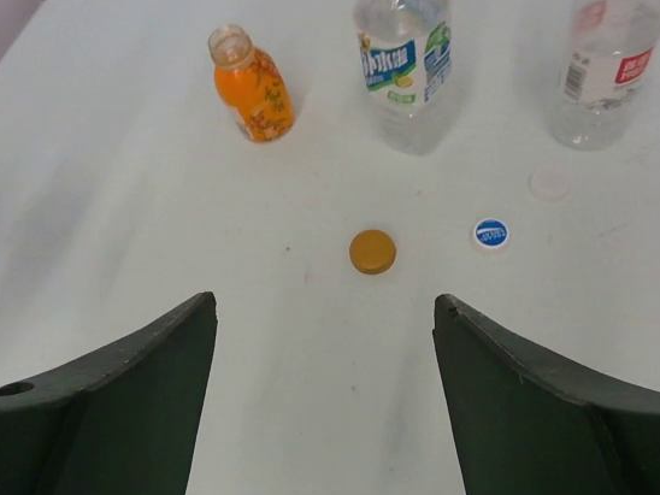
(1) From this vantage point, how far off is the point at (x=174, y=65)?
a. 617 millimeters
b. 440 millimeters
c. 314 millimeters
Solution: a.
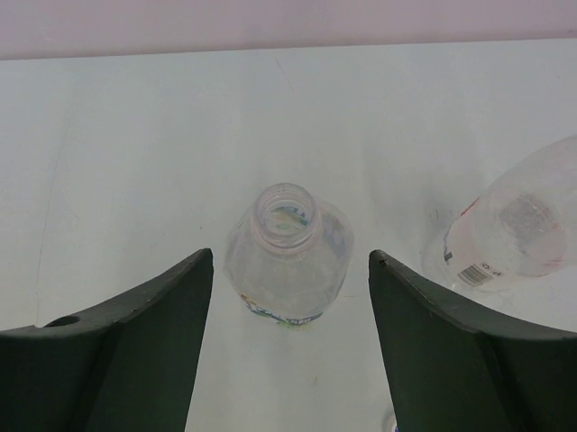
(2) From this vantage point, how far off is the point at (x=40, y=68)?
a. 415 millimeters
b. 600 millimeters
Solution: a.
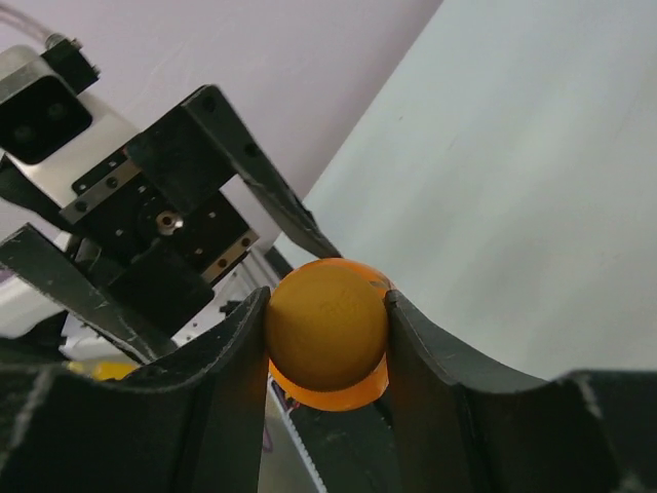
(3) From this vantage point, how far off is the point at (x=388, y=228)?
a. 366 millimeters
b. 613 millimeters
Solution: b.
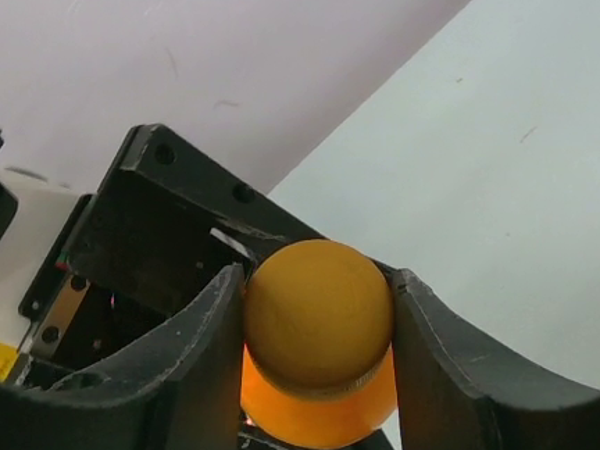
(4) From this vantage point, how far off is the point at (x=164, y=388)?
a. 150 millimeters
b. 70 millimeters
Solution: b.
